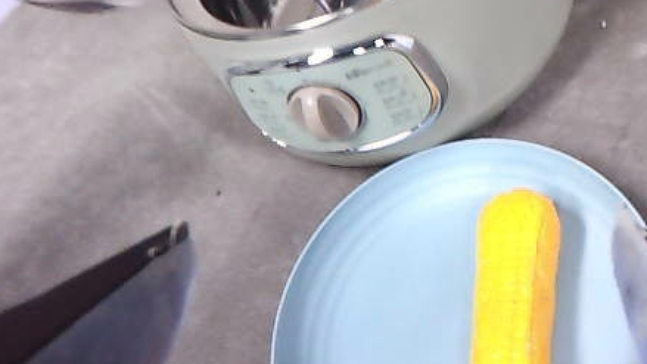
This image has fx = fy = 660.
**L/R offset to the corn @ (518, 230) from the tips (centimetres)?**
Right: 5.4 centimetres

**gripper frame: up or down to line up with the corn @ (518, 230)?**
Down

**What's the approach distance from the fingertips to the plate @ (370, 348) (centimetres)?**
Approximately 16.5 centimetres

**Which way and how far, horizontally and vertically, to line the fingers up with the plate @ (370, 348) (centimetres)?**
Left: 1.8 centimetres, down: 17.0 centimetres

